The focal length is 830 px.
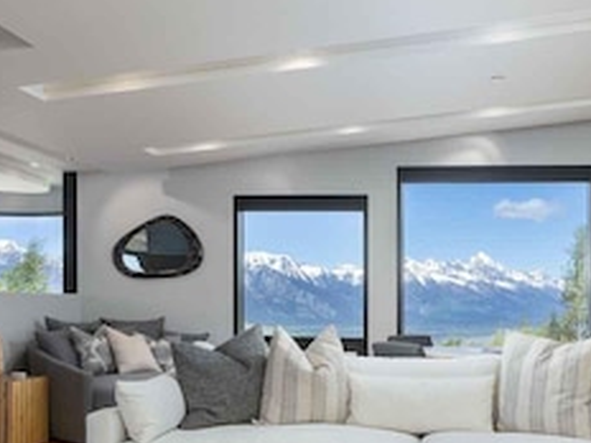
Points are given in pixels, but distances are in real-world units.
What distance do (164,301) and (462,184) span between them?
9.98 ft

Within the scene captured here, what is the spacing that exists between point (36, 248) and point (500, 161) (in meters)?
6.19

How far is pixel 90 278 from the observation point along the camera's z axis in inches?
323

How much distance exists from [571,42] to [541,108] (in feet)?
5.74

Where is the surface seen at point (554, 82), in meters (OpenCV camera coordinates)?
(1.79, -0.94, 5.91)

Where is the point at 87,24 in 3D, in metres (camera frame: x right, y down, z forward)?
(-0.97, -0.91, 4.02)

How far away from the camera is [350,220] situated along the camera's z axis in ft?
25.9

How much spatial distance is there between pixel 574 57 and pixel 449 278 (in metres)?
2.98

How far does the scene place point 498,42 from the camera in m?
4.89

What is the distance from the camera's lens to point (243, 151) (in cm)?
766

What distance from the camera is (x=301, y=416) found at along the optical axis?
3821 mm

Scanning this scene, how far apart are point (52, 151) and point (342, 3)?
3.86 meters

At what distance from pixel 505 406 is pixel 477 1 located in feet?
6.31

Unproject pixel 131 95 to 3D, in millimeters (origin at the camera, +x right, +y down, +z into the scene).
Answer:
(-1049, -784, 5411)

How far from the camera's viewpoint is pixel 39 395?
6.34 metres

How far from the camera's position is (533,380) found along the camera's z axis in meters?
3.72

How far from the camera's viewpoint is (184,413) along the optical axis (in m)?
3.84

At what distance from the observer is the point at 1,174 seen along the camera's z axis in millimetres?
8603
